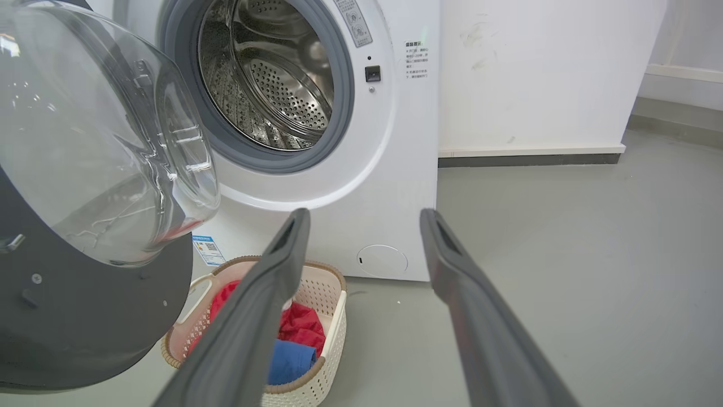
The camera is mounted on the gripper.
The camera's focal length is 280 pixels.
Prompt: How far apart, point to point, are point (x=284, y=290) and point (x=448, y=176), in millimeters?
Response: The distance is about 1039 mm.

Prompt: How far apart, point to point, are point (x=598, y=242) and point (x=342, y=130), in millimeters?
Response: The distance is about 724 mm.

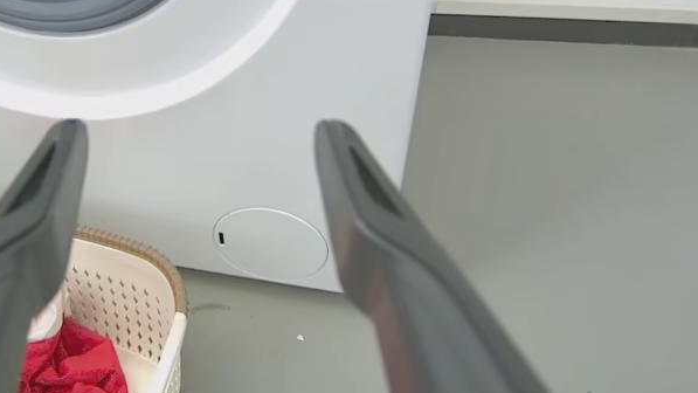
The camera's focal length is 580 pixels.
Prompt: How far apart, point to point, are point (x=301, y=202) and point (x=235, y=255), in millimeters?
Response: The distance is about 112 mm.

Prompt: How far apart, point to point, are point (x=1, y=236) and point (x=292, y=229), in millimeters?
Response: The distance is about 497 mm.

